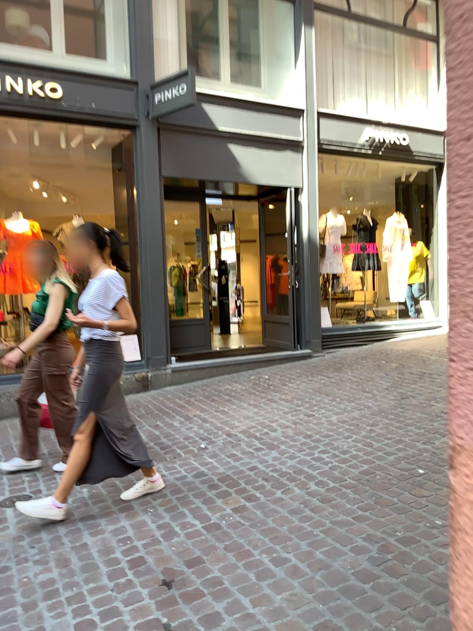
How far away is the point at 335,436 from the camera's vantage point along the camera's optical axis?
393cm

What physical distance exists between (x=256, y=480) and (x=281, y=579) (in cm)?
106

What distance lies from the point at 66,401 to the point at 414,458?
7.84 ft

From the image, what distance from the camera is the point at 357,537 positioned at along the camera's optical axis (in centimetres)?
246

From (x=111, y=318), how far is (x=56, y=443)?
1489 millimetres

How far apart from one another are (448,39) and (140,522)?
2.77 meters

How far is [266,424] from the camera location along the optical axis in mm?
4434

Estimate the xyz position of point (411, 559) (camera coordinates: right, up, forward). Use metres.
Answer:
(0.74, -1.05, 2.24)

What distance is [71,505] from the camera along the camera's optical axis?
3.13 m

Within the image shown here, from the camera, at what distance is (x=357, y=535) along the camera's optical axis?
2486 millimetres

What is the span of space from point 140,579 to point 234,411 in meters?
2.67

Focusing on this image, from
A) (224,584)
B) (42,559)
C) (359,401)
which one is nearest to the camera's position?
(224,584)

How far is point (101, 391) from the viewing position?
9.81ft

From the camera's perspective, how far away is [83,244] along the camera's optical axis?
3.01m

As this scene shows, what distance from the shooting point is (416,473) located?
3088 millimetres

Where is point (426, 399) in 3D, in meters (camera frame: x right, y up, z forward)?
(1.67, -0.76, 4.65)

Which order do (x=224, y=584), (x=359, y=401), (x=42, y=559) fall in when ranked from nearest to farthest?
(x=224, y=584)
(x=42, y=559)
(x=359, y=401)

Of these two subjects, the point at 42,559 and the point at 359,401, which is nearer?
the point at 42,559

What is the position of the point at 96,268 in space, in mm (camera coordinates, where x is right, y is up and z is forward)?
(-817, 260, 3031)

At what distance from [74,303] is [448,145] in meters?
3.24

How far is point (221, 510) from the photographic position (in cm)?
290

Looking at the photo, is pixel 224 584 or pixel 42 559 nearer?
pixel 224 584
